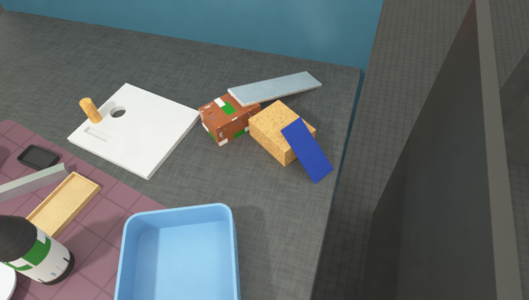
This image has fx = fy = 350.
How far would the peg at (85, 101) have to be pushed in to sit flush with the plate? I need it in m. 0.048
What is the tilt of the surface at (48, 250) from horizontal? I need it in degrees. 90
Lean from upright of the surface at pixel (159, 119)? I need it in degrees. 90
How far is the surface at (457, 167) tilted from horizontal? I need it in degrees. 90
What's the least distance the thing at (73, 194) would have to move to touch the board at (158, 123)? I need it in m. 0.047
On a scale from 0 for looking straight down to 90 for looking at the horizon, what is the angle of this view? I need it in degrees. 36
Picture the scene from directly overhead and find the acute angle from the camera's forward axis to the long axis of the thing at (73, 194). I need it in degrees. 32
